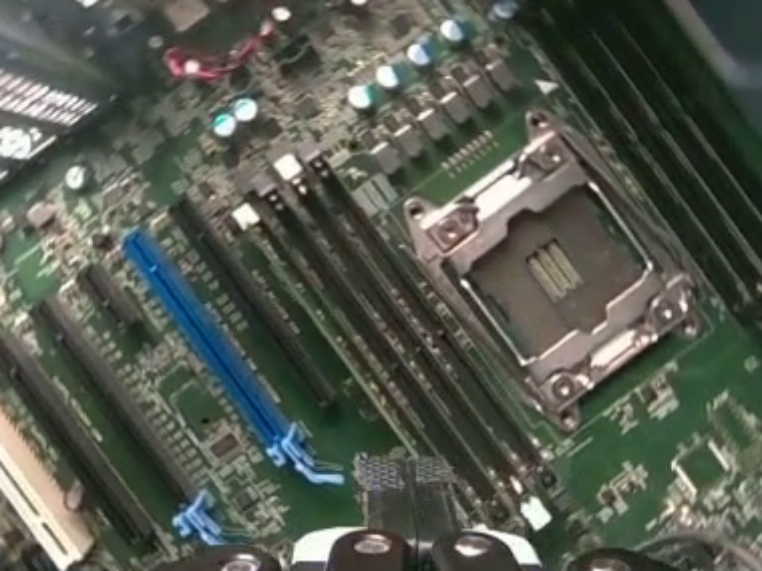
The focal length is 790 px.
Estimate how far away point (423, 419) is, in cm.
29.1
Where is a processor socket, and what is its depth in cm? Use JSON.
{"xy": [572, 276], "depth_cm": 29.3}
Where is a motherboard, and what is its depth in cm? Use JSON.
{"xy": [469, 234], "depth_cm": 28.7}
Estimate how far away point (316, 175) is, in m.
0.288
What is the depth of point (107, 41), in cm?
27.7
